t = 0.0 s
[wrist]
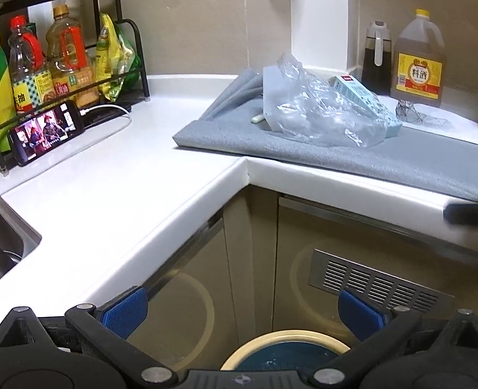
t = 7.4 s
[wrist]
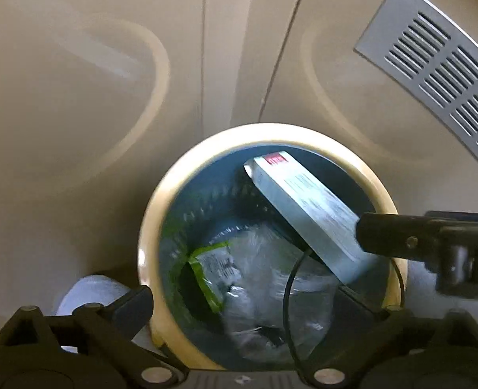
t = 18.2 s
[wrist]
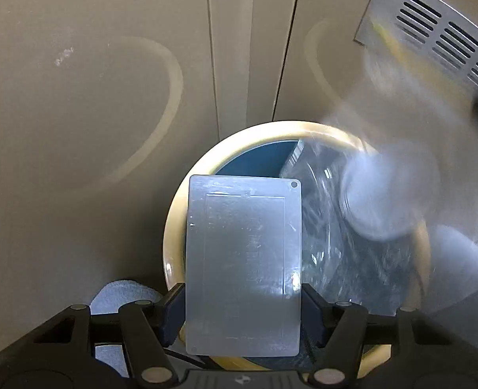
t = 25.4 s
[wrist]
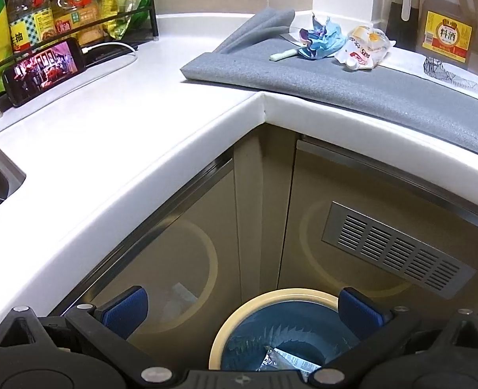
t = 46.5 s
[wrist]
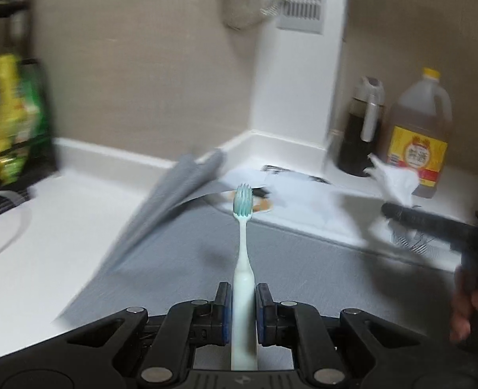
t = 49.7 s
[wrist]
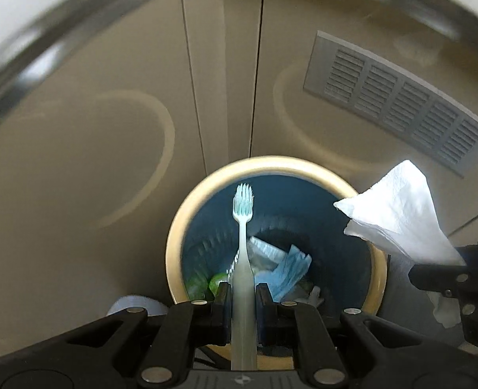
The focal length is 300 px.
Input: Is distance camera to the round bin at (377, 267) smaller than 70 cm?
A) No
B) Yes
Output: B)
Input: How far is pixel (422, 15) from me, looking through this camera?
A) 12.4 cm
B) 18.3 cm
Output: B)
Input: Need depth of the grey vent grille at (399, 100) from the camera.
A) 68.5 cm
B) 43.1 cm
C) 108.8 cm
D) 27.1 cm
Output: D)
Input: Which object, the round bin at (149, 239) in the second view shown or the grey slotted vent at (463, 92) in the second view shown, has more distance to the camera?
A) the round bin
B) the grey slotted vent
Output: A)
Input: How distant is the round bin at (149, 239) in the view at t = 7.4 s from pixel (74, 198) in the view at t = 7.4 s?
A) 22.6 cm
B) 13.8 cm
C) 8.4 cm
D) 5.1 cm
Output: C)
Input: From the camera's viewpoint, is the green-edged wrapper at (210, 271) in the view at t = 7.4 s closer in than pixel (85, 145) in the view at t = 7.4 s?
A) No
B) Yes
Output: A)
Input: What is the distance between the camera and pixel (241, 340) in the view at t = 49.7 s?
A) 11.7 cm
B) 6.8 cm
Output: A)
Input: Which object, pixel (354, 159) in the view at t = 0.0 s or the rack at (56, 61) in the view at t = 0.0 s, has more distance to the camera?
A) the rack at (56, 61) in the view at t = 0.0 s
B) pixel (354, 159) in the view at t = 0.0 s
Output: A)
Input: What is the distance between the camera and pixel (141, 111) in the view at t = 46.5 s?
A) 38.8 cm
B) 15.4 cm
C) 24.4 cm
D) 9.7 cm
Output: A)
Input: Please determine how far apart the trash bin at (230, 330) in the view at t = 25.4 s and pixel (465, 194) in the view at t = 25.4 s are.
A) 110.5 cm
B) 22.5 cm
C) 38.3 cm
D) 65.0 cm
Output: C)
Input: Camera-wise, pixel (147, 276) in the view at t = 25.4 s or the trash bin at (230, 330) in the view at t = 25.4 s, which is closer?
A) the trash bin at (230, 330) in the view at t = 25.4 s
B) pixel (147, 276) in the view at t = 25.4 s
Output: B)
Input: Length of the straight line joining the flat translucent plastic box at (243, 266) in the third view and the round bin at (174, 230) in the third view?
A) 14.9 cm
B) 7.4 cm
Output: A)
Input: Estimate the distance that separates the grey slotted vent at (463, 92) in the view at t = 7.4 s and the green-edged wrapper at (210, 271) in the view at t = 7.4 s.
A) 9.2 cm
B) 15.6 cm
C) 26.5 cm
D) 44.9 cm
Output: D)
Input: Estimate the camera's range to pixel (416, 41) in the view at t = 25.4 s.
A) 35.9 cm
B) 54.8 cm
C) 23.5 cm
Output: B)
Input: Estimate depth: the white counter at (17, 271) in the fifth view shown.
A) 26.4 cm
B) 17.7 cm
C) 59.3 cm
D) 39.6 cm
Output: A)
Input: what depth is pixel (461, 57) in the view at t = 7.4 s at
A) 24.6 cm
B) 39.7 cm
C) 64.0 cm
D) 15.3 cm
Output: D)
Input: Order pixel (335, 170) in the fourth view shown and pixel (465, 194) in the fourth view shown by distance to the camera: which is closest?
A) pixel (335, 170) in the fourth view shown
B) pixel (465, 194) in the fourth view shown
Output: B)
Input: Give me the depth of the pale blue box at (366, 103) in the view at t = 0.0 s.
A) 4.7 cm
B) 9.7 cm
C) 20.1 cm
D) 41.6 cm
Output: D)
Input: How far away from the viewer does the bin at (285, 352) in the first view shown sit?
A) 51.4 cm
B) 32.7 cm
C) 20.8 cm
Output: A)
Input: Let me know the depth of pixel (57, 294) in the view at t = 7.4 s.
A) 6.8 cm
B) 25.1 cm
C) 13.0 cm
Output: B)
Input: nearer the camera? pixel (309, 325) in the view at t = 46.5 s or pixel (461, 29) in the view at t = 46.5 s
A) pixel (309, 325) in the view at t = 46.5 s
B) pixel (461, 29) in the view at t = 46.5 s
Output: A)
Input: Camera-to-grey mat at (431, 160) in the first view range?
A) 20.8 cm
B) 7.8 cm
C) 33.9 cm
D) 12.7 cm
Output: C)
